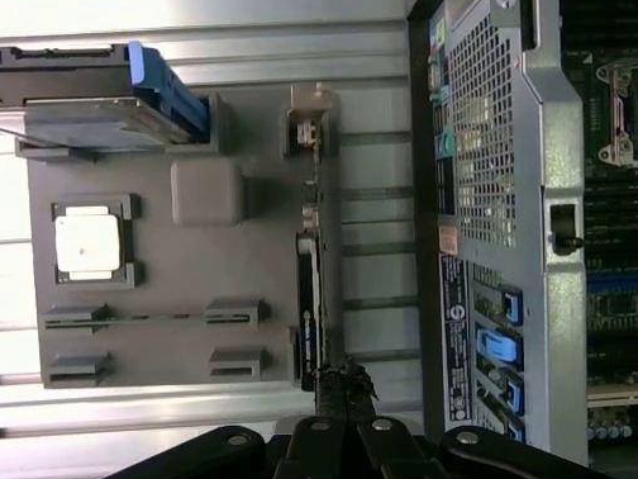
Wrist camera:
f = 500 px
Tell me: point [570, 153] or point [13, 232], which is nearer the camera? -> Point [570, 153].
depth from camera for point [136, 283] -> 344 millimeters.
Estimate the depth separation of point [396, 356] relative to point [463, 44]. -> 96 millimeters.
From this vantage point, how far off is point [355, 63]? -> 354 millimeters.
